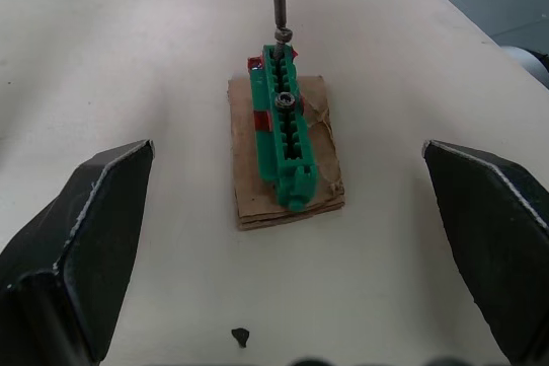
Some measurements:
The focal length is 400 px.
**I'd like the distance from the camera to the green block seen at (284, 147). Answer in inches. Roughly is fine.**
about 4 in

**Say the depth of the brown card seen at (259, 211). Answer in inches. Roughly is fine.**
about 4 in

